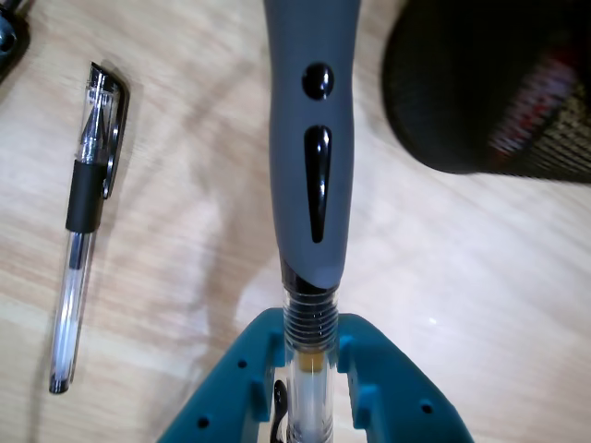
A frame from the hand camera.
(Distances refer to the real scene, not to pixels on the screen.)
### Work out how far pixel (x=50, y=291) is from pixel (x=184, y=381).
8.8 centimetres

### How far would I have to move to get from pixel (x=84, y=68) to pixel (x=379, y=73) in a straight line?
13.1 centimetres

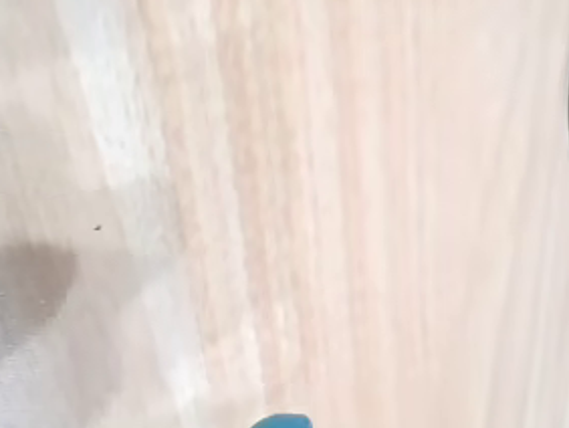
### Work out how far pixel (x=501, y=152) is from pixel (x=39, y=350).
17.8 centimetres

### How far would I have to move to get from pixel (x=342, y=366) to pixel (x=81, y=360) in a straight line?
9.2 centimetres

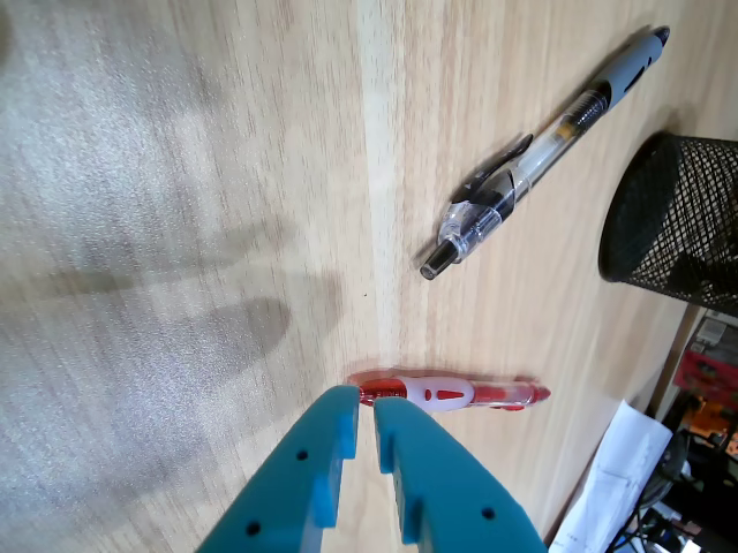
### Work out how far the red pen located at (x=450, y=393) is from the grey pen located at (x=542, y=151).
12.9 centimetres

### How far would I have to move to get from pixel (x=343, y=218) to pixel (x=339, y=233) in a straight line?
0.6 centimetres

